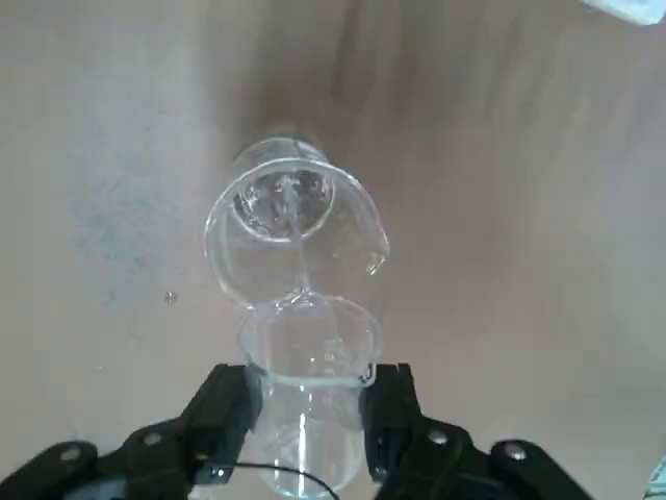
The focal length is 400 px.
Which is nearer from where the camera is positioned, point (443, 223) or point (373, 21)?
point (373, 21)

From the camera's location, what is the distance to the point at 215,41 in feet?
0.728

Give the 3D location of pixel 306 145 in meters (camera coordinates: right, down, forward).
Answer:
(-0.019, -0.069, 0.254)

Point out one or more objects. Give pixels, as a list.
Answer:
- wider glass cup (297,234)
- beaker (309,349)

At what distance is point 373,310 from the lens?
1.035ft

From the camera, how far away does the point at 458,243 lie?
11.97 inches

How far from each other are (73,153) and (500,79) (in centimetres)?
26.6

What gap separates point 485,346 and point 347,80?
250 millimetres

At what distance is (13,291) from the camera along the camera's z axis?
0.258m

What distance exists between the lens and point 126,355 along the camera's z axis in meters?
0.293

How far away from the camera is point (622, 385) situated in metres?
0.411

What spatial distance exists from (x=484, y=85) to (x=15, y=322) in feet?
1.139

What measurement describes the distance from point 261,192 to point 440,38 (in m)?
0.144

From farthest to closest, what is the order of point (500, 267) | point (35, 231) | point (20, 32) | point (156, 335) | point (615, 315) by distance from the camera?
point (615, 315) > point (500, 267) > point (156, 335) > point (35, 231) > point (20, 32)

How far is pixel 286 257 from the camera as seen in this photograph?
0.281 meters

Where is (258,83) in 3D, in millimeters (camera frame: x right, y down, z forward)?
(-45, -100, 235)

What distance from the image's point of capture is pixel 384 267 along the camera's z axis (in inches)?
11.89

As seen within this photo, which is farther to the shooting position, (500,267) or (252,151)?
(500,267)
